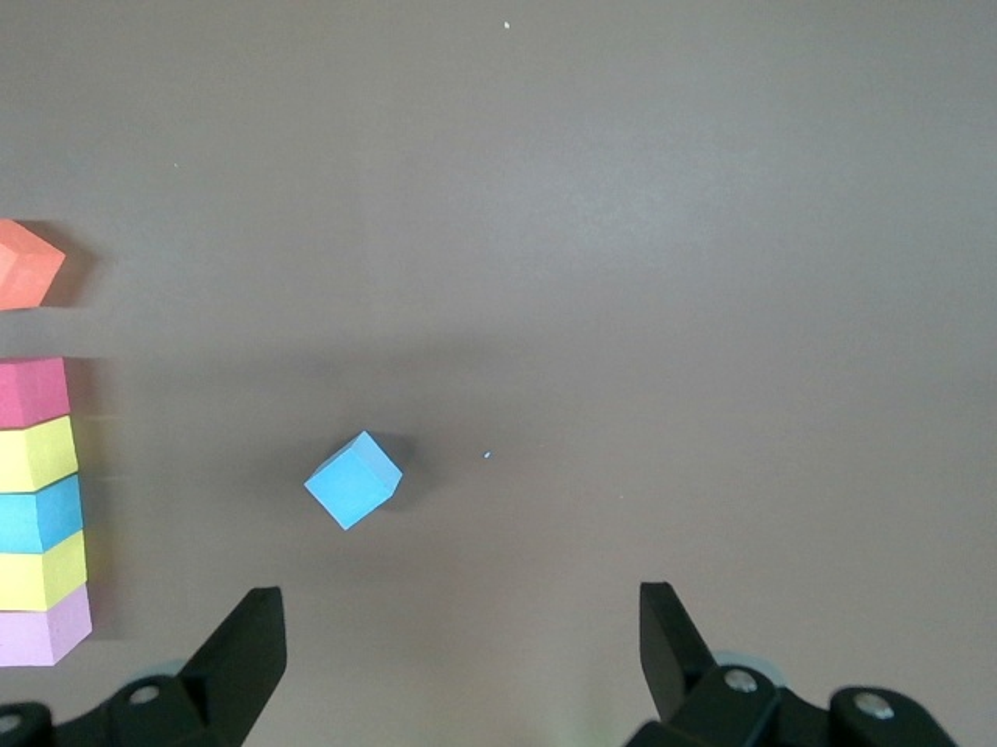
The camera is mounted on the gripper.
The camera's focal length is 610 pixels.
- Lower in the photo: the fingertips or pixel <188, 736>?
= pixel <188, 736>
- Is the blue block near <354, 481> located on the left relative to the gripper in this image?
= yes
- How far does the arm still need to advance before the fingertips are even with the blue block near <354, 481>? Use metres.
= 0.394
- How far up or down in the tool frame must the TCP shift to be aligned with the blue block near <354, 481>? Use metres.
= down by 0.085
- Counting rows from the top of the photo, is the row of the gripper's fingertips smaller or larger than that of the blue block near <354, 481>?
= larger
